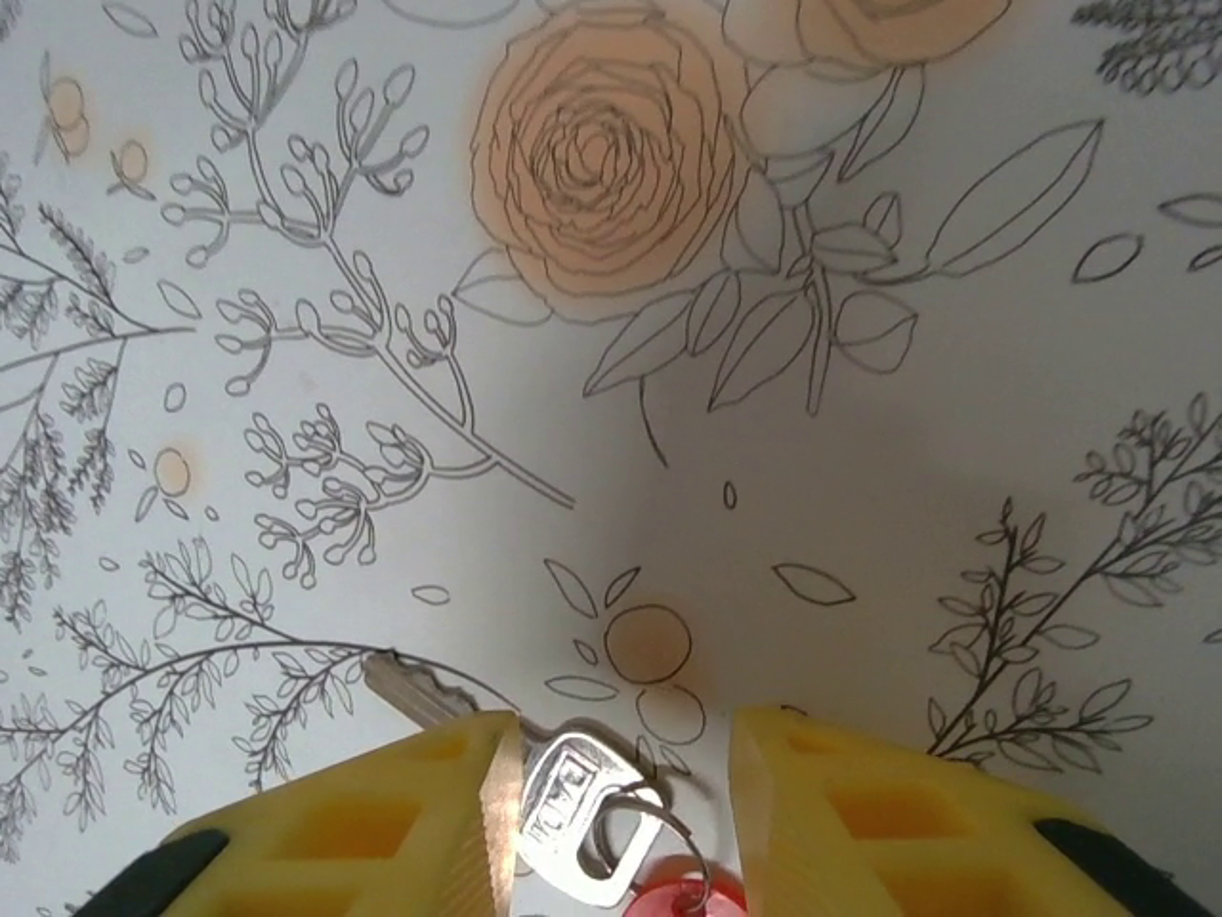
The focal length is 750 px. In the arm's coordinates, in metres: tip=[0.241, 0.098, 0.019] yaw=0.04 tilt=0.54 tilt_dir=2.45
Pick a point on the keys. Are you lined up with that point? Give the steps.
Keys: at (569, 812)
Where the gripper would land: (654, 711)
Gap right in the image ≈ -0.014 m
Gap up in the image ≈ -0.017 m
Image right, in the arm's axes = (cos(yaw), sin(yaw)) = (cos(0.04), sin(0.04)) = (0.999, 0.040)
Image up, in the arm's axes = (-sin(yaw), cos(yaw)) = (-0.040, 0.999)
Move = gap right × image right + gap up × image up = -0.014 × (0.999, 0.040) + (-0.017) × (-0.040, 0.999) = (-0.013, -0.018) m
Goal = tip + move = (0.241, 0.098) + (-0.013, -0.018) = (0.228, 0.080) m
Length of the move = √((-0.013)² + (-0.018)²) = 0.022 m
Lined up (within 0.02 m)? 0.022 ≥ 0.02, so no
